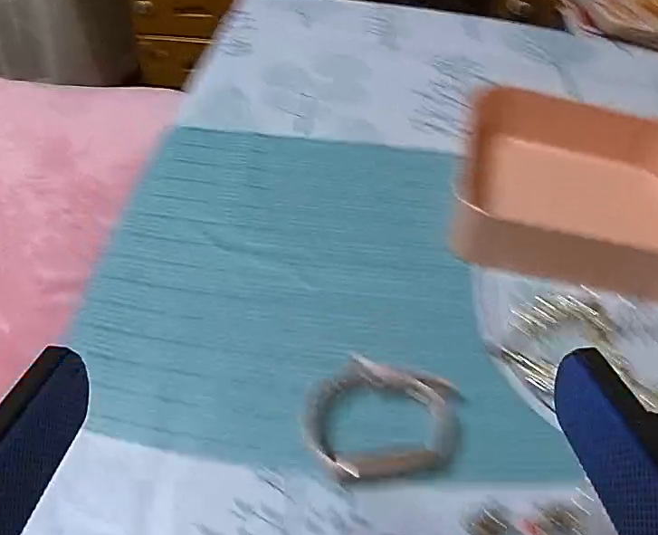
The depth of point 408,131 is 40.0 cm.
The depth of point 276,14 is 49.5 cm.
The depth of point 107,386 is 27.8 cm.
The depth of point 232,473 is 25.6 cm.
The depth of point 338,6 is 50.9 cm.
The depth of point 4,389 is 40.0 cm.
